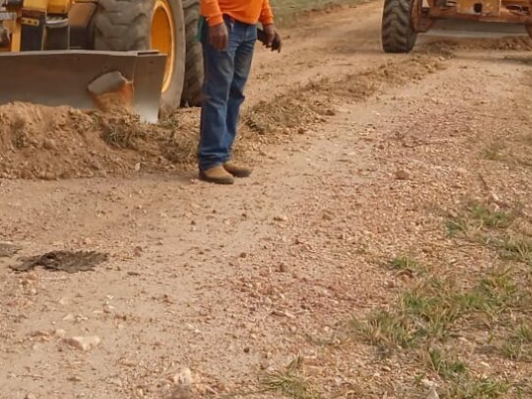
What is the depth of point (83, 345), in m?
3.814
